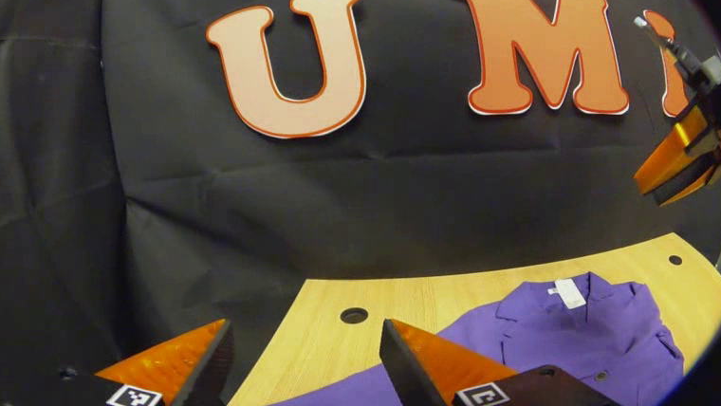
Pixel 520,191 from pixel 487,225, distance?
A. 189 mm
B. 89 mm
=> B
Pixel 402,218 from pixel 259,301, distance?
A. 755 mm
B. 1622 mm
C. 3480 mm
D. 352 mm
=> D
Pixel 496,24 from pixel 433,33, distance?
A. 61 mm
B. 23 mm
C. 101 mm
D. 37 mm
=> C
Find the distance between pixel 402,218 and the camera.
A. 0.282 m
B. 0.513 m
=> B
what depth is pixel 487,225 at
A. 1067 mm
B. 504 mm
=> B
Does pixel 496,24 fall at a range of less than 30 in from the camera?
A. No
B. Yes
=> B
